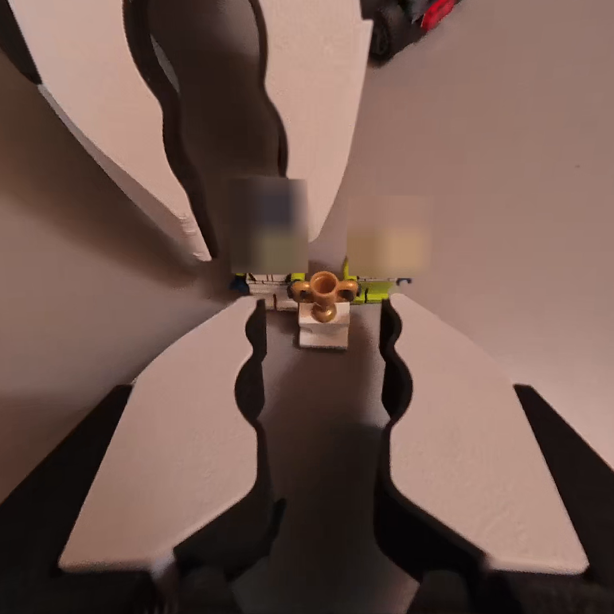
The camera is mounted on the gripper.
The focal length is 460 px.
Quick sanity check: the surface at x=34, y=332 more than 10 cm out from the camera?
yes
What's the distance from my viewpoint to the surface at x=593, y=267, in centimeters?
about 16.7 cm
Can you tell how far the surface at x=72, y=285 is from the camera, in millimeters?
about 163 mm
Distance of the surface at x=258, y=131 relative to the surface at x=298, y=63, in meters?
about 0.080 m
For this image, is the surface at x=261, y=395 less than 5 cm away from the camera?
no
